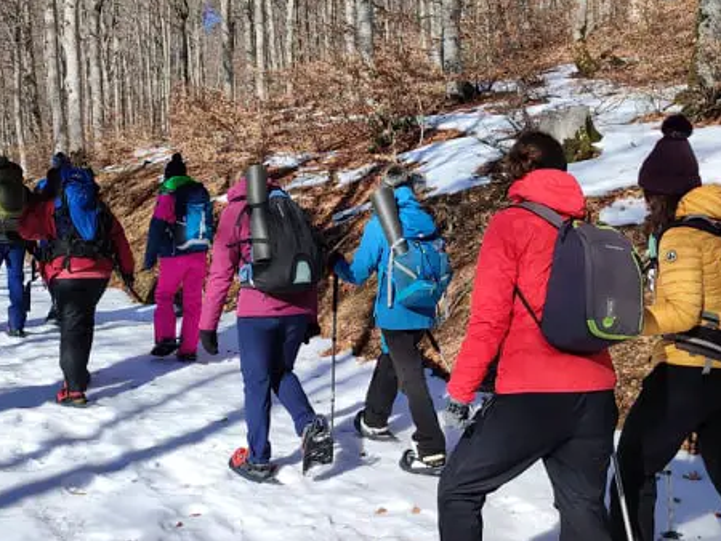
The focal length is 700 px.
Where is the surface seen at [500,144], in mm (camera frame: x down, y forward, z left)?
(-1768, 9922, -1979)

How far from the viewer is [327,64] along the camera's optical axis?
41.9ft

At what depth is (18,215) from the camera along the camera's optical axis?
7806 millimetres

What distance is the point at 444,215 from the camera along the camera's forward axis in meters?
8.80

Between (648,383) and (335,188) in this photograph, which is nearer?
(648,383)

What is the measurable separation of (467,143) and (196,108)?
702cm

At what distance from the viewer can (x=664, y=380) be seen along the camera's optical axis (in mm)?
2976

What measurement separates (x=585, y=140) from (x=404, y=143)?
373 cm

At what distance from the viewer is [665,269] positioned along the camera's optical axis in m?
2.81

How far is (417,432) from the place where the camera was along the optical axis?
15.8 ft

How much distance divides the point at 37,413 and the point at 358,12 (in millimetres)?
10786

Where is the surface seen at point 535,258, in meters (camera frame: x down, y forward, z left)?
(-0.04, 2.51, -0.63)

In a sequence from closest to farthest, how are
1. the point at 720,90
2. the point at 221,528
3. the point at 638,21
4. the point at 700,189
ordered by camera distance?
1. the point at 700,189
2. the point at 221,528
3. the point at 720,90
4. the point at 638,21

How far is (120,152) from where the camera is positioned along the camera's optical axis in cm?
2151

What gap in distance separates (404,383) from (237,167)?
10434 mm

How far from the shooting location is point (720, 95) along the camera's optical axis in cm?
1021

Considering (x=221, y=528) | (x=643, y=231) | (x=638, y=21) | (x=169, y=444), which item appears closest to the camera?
(x=221, y=528)

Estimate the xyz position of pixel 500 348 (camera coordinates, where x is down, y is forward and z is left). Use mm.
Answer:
(291, 2600, -524)

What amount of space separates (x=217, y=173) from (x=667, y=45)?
28.8 feet

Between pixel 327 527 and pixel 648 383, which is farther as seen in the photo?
pixel 327 527

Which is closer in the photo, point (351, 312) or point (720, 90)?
point (351, 312)

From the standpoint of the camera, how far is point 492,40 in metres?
10.8

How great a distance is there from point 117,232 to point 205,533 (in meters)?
3.21
